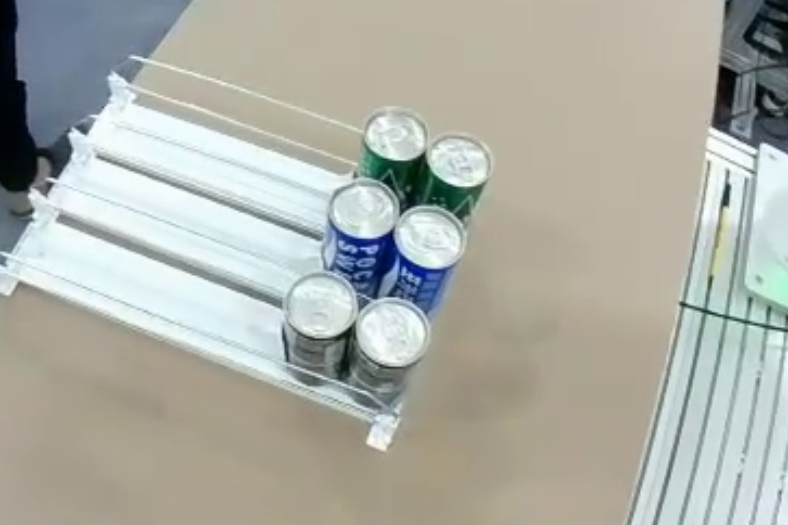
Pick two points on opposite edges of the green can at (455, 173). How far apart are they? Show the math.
Real size ≈ 4.8 cm
Edges: (425, 163), (484, 184)
Apparent size = √((484 − 425)² + (184 − 163)²) = 63 px
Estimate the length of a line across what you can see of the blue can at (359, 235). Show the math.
Real size ≈ 4.9 cm
Edges: (327, 231), (393, 241)
Apparent size = √((393 − 327)² + (241 − 231)²) = 67 px
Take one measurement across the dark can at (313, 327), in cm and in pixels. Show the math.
Real size ≈ 4.7 cm
Edges: (283, 327), (350, 327)
Apparent size = 350 − 283 = 67 px
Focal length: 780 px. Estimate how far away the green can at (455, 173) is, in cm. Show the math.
Distance = focal length × real size / apparent size = 780 × 4.8 / 63 = 59.4 cm
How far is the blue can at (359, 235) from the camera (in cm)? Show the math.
Distance = focal length × real size / apparent size = 780 × 4.9 / 67 = 57.0 cm
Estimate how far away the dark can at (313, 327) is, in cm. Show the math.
Distance = focal length × real size / apparent size = 780 × 4.7 / 67 = 54.7 cm
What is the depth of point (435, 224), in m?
0.560
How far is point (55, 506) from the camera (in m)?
0.603
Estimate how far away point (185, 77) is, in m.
0.776
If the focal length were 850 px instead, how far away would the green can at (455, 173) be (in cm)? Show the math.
Distance = focal length × real size / apparent size = 850 × 4.8 / 63 = 64.8 cm
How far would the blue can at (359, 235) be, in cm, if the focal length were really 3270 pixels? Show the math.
Distance = focal length × real size / apparent size = 3270 × 4.9 / 67 = 239.1 cm
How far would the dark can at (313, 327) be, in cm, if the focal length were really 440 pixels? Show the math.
Distance = focal length × real size / apparent size = 440 × 4.7 / 67 = 30.9 cm
